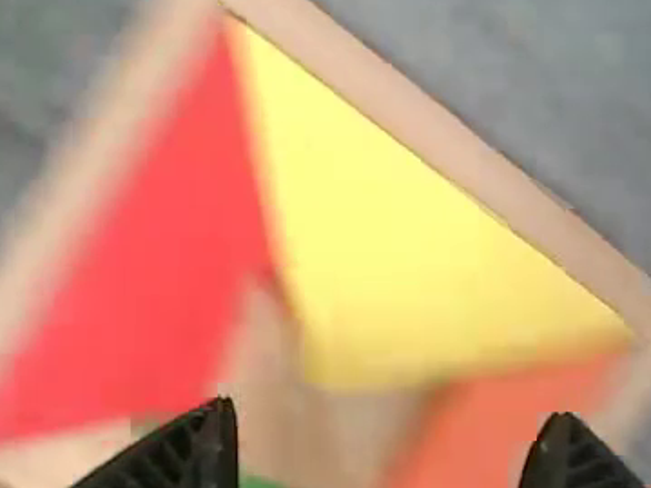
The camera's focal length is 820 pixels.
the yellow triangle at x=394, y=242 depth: 0.158 m.
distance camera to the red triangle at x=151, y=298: 0.150 m.
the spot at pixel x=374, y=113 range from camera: 0.155 m.
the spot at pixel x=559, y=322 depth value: 0.166 m.
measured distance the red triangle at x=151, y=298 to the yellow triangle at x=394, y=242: 0.047 m.
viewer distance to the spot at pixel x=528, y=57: 0.169 m.
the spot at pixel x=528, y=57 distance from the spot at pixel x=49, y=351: 0.110 m.
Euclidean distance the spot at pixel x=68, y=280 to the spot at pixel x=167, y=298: 0.018 m.
